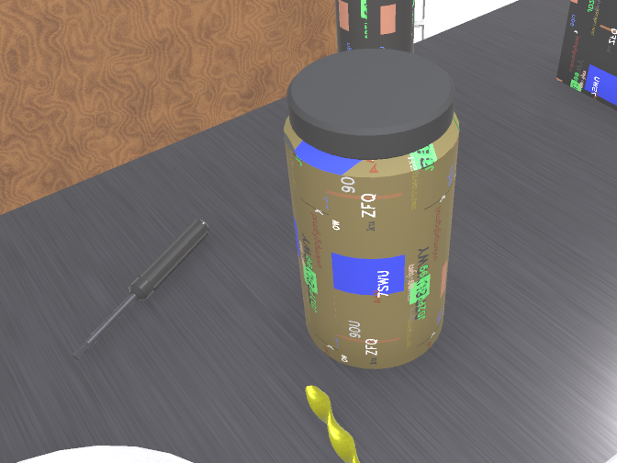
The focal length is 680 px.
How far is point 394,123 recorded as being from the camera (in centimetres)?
26.3

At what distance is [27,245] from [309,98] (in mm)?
267

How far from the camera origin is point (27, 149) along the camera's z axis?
0.742 metres

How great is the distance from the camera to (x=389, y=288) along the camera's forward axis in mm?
314

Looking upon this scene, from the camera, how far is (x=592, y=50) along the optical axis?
0.528m

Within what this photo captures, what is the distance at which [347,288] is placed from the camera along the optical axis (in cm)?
31.8

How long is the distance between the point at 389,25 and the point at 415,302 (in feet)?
0.649

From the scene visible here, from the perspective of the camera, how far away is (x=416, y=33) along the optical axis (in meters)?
1.857

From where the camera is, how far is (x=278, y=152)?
0.522 m

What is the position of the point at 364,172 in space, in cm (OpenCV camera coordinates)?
(2.3, -2.4, 27.2)

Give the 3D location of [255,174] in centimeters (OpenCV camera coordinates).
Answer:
(-3.9, -4.2, 50.2)

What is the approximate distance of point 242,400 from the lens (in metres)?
0.353

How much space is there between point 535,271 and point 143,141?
0.551m

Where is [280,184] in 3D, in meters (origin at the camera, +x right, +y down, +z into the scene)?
(-0.020, -0.034, 0.491)

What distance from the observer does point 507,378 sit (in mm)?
350
